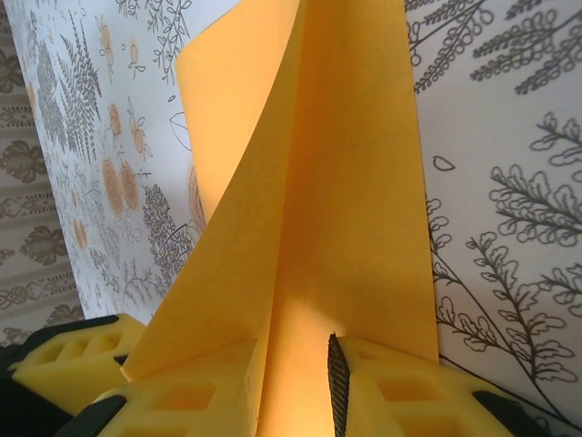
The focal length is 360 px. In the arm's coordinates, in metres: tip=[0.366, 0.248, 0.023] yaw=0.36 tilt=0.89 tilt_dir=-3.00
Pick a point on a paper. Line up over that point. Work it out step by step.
Paper: at (336, 120)
Spot straight below the gripper: (324, 339)
Gap right in the picture ≈ 0.004 m
Gap up in the picture ≈ 0.058 m
Picture right, in the arm's axes = (cos(yaw), sin(yaw)) = (cos(0.36), sin(0.36)) = (0.936, 0.352)
Picture up, in the arm's axes = (-sin(yaw), cos(yaw)) = (-0.352, 0.936)
Move = gap right * picture right + gap up * picture up = 0.004 * (0.936, 0.352) + 0.058 * (-0.352, 0.936) = (-0.017, 0.056) m
Goal = tip + move = (0.366, 0.248) + (-0.017, 0.056) = (0.349, 0.304) m
Distance to move = sqrt((-0.017)^2 + 0.056^2) = 0.059 m
Lined up to begin with (within 0.02 m)? 0.059 >= 0.02, so no
